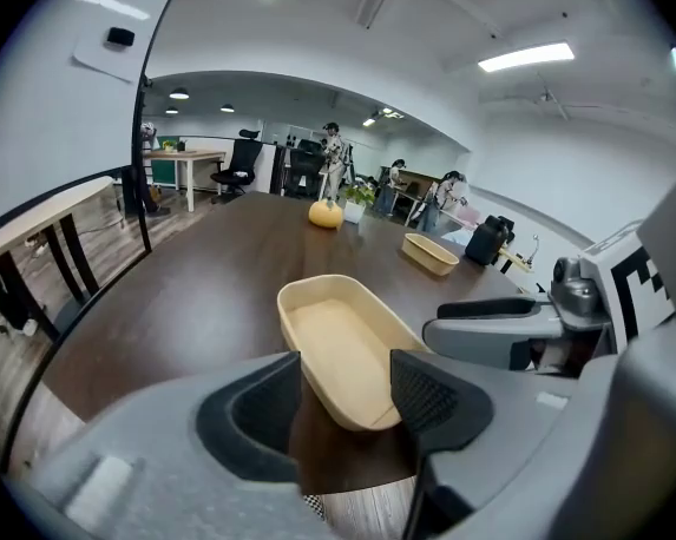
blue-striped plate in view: False
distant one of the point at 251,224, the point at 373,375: The point at 251,224
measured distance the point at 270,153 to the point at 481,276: 3.03 metres
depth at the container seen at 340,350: 0.19 metres
